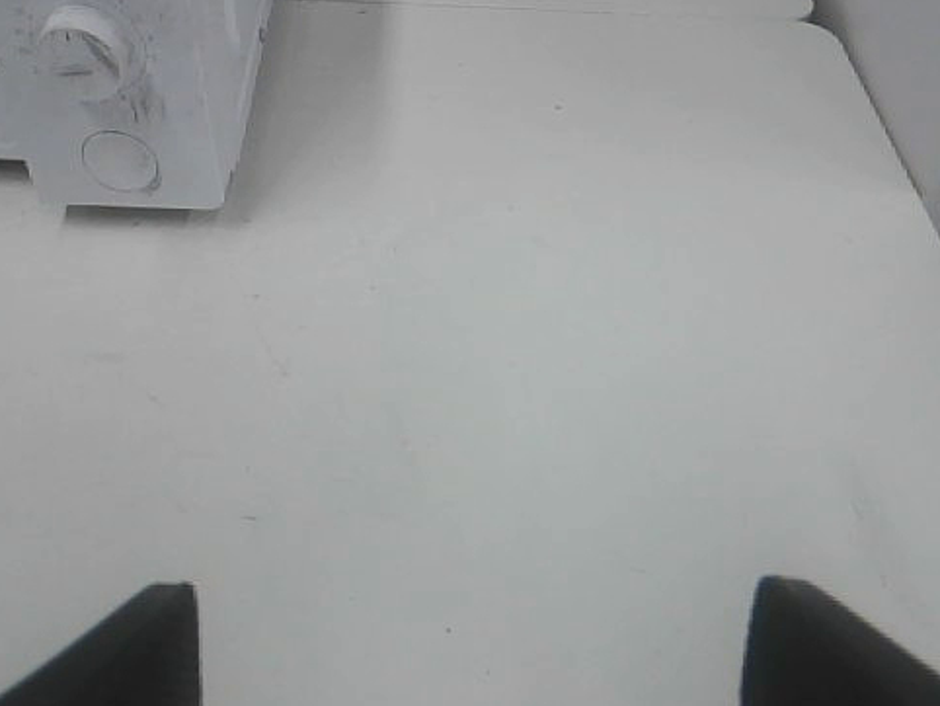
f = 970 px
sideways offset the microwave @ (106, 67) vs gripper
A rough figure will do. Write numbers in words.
left by one hundred fifty-one millimetres

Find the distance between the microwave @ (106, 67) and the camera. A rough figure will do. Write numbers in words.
four hundred twenty-four millimetres

